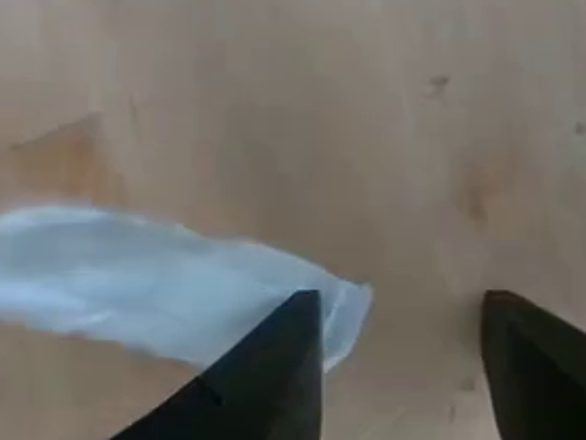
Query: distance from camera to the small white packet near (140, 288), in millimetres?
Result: 113mm
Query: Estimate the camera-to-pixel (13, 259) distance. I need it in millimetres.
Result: 115mm
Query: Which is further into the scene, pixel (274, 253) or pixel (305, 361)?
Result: Pixel (274, 253)
